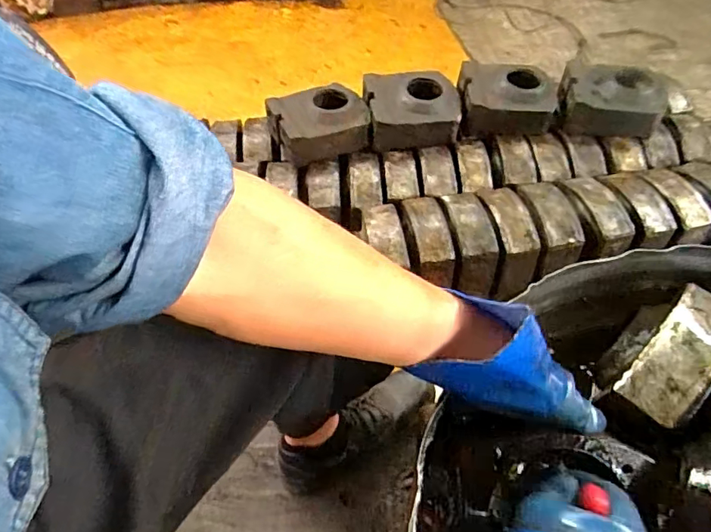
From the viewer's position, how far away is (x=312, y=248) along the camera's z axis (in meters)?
0.31

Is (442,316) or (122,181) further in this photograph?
(442,316)

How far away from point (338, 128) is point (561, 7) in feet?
4.56

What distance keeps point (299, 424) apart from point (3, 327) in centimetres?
47.7

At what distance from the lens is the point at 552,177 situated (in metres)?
1.01

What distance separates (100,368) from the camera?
33.3 centimetres

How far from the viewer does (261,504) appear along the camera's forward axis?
762 mm

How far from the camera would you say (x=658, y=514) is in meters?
0.43

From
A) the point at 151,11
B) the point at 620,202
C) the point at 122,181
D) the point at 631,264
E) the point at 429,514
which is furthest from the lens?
the point at 151,11

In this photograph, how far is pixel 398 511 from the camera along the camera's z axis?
744 mm

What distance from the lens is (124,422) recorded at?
0.34 metres

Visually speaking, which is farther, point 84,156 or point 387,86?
point 387,86

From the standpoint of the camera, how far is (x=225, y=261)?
28.6 centimetres

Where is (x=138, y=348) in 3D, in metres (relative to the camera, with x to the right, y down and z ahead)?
(-0.146, 0.056, 0.342)

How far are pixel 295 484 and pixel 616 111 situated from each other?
92.6cm

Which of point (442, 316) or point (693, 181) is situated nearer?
point (442, 316)

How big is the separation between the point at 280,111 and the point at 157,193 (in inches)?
31.89

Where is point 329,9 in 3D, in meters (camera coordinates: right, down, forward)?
(-0.102, -0.999, 1.968)

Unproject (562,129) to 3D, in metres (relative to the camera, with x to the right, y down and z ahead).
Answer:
(0.446, -0.294, 1.090)

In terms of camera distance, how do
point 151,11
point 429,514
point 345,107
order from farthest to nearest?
point 151,11 → point 345,107 → point 429,514

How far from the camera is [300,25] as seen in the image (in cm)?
191.0

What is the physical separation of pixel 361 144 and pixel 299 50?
0.81m

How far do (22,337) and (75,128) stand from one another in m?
0.10
